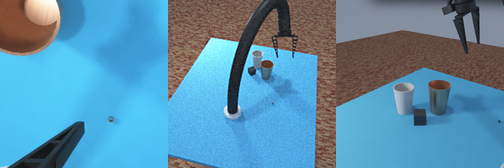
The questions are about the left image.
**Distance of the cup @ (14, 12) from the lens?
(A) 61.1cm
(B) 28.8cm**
B

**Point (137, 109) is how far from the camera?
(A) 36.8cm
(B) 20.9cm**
A

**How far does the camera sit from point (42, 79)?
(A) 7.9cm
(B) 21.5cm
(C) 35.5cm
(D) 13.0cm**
C

